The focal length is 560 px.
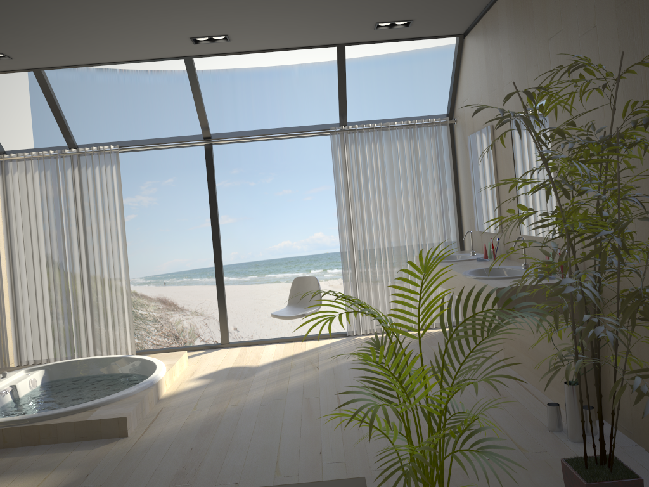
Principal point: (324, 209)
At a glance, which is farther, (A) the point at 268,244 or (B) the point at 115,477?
(A) the point at 268,244

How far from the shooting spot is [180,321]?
15.3 m

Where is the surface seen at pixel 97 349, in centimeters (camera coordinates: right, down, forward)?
(-223, 137, 550)

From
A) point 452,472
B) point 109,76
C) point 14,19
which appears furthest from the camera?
point 109,76

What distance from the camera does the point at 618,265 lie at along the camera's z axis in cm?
187

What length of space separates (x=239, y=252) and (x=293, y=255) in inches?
59.8

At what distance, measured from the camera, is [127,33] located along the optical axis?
4264mm

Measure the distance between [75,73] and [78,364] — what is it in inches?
447

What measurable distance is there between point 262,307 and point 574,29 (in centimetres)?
1370

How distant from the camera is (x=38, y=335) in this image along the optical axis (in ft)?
18.1

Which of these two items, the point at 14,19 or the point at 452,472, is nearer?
the point at 452,472

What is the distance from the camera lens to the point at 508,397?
355 cm

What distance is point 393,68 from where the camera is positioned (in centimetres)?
1565

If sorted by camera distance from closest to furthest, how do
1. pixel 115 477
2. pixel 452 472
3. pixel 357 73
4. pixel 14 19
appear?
pixel 452 472, pixel 115 477, pixel 14 19, pixel 357 73

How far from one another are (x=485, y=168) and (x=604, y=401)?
7.05ft

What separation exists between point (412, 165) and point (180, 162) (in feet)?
36.3

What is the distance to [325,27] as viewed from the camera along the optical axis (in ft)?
14.9

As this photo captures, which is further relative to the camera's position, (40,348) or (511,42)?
(40,348)

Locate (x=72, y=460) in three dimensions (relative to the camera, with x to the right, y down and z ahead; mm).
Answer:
(-1421, 1411, 3166)

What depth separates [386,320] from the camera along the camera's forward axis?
208 cm

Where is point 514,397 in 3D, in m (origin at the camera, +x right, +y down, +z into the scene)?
(1.20, 1.19, 3.54)

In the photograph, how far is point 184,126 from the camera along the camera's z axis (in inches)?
611

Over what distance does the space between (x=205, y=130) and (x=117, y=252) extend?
1485mm
